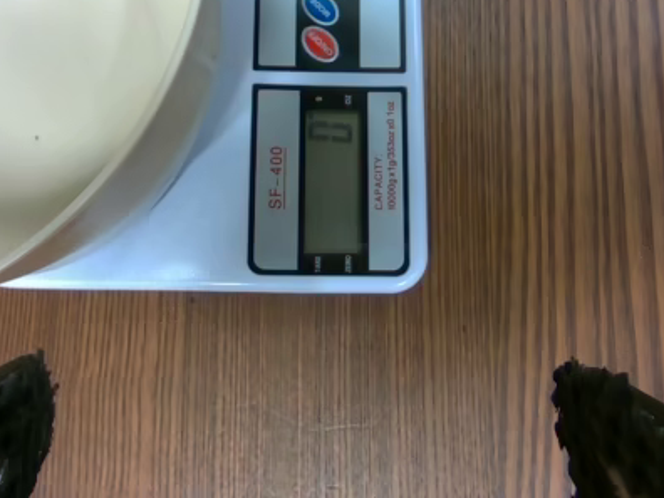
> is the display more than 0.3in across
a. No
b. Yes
b
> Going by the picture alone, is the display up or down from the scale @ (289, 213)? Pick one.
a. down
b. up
b
